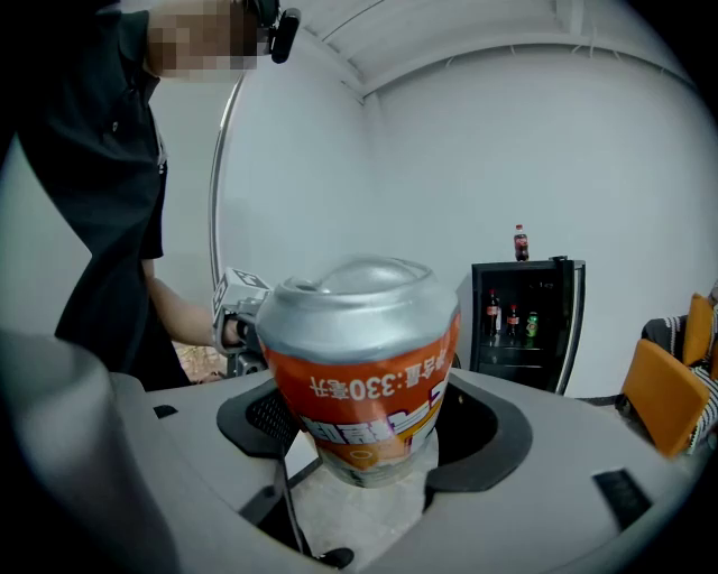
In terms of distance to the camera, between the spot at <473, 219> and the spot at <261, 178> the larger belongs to the spot at <473, 219>.
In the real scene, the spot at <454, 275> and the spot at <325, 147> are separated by 1128 mm, point to point.
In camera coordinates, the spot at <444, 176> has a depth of 964 mm.
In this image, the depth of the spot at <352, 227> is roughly 1004 mm.
